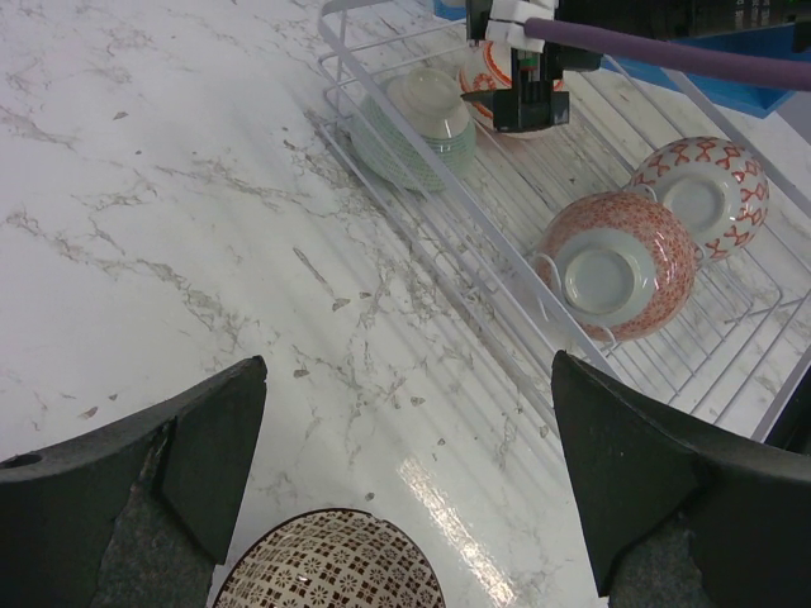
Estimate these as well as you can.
- Would the fingertips end up beyond the orange-and-white patterned bowl near [707, 180] if the gripper moved forward exactly 20 cm?
A: Yes
B: No
- B: No
- Does the brown patterned bowl near [331, 557] lie more than 10 cm away from the gripper's fingertips in a direct line?
A: Yes
B: No
- A: Yes
- Which side of the image would the brown patterned bowl near [331, 557] move toward on its way to the orange-and-white patterned bowl near [707, 180], the left or the right?
A: left
B: right
- B: right
